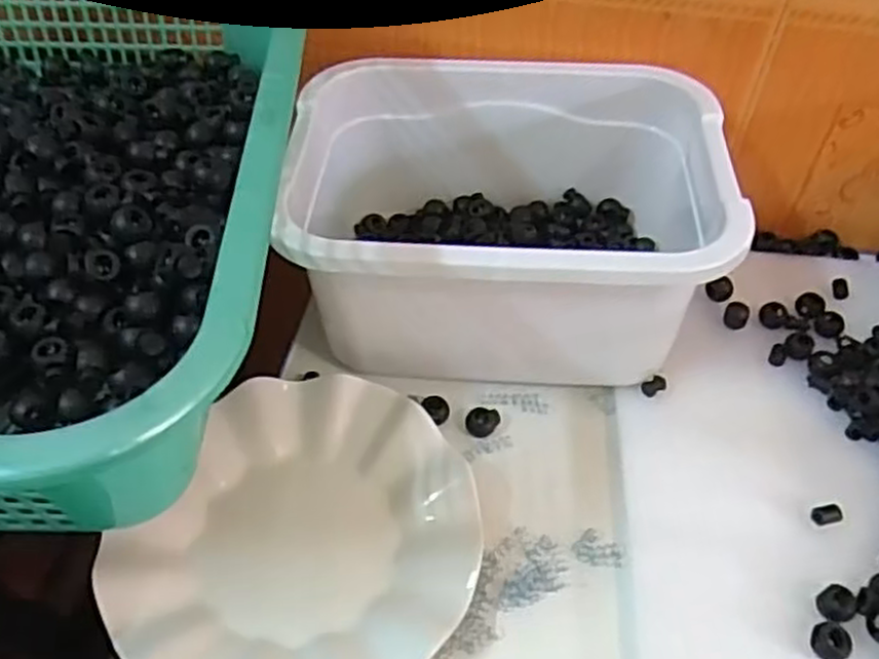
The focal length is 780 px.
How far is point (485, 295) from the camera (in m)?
0.419
